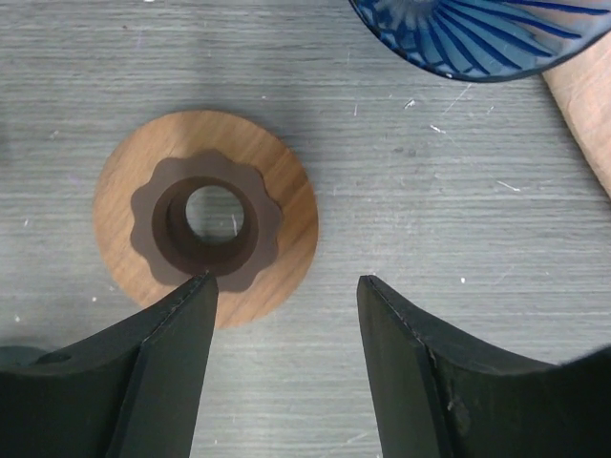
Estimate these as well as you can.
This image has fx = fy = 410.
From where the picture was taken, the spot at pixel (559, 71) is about 17.9 centimeters away.
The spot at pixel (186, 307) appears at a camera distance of 10.9 centimeters.
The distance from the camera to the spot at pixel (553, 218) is 21.5 centimeters.
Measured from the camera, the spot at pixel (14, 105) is 18.8 centimeters away.
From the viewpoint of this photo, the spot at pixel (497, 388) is 5.0 centimeters away.
